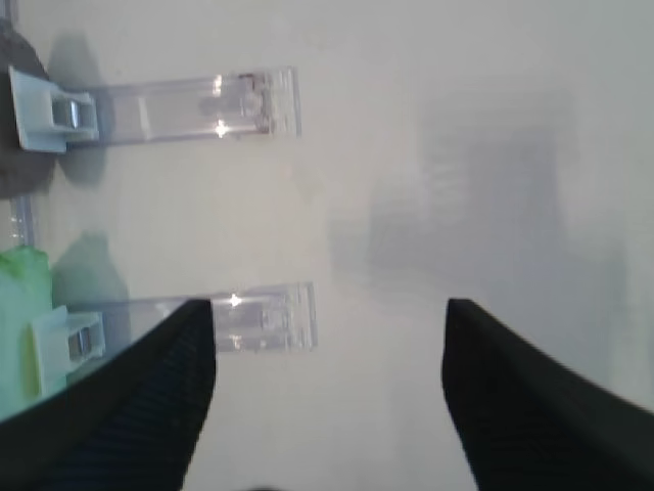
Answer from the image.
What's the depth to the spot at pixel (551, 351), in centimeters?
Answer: 29.6
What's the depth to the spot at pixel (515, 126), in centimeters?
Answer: 28.6
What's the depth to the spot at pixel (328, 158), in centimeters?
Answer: 29.2
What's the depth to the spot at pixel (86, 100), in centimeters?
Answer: 28.6
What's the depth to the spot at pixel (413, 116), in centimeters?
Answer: 28.8
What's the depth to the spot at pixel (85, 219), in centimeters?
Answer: 30.2
